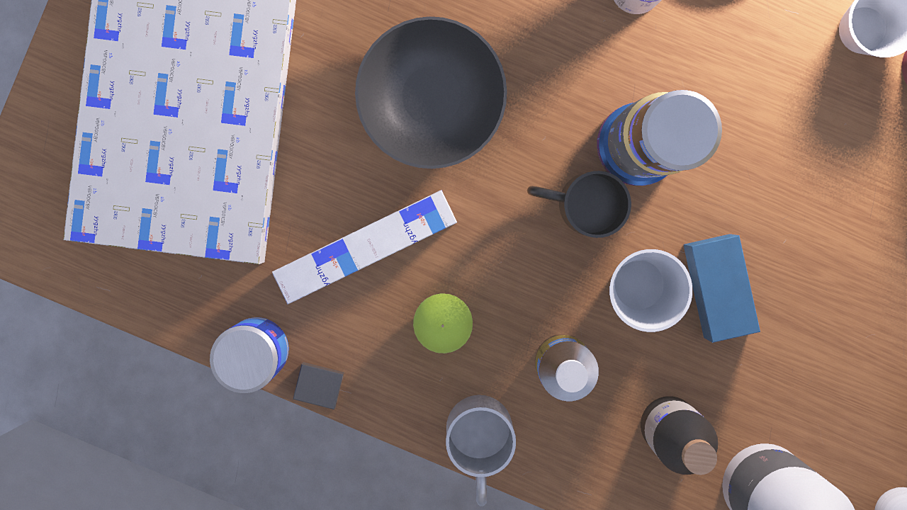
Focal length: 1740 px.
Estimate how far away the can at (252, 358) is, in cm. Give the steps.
True size ≈ 6.5 cm
Edge pixels: (225, 331), (272, 378)
Apparent size = √((272 - 225)² + (378 - 331)²) = 66 px
Depth = focal length × true size / apparent size = 1740 × 6.5 / 66 = 171.4 cm
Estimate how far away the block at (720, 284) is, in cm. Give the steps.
True size ≈ 10.3 cm
Edge pixels: (710, 238), (732, 337)
Apparent size = √((732 - 710)² + (337 - 238)²) = 101 px
Depth = focal length × true size / apparent size = 1740 × 10.3 / 101 = 177.4 cm
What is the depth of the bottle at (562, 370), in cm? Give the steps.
True size ≈ 5.7 cm
Edge pixels: (545, 388), (586, 347)
Apparent size = √((586 - 545)² + (388 - 347)²) = 58 px
Depth = focal length × true size / apparent size = 1740 × 5.7 / 58 = 171.0 cm
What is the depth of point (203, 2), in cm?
174.5
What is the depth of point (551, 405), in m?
1.81
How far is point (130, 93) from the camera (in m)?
1.75
